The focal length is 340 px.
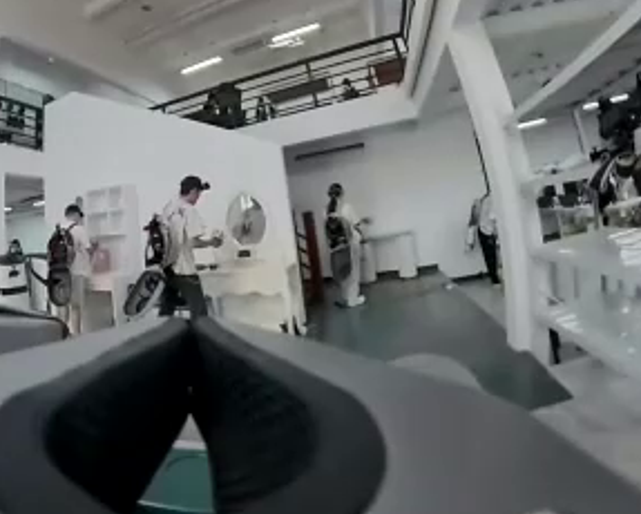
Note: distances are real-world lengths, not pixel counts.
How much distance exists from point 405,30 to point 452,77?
1.80 metres

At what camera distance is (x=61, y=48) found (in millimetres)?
4414

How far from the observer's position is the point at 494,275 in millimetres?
5767

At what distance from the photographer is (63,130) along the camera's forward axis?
4.04 metres

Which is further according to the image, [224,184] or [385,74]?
[385,74]

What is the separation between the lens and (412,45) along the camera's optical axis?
3523 mm

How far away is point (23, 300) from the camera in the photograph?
3.47 meters

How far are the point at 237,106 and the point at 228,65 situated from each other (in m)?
3.60

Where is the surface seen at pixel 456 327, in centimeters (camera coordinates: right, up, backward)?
(135.3, -71.8, -362.0)

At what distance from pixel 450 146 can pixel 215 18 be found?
19.393ft

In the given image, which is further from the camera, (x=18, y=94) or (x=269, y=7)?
(x=269, y=7)

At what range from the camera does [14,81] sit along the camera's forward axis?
12.532 feet

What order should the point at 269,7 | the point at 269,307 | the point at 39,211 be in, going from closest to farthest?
the point at 269,307, the point at 39,211, the point at 269,7

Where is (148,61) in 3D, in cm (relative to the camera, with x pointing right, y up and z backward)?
(-428.8, 505.0, -699.9)

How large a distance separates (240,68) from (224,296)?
7.01 metres

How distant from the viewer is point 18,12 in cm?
334.4

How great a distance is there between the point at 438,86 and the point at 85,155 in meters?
5.05

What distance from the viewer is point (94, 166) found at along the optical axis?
4032 millimetres

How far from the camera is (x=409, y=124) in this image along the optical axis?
5.97m

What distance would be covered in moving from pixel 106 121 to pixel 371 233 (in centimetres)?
484.1

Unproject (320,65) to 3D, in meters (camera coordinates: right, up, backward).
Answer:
(0.181, 3.299, -5.496)

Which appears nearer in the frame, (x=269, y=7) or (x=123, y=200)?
(x=123, y=200)

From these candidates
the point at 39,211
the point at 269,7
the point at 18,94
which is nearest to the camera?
the point at 18,94
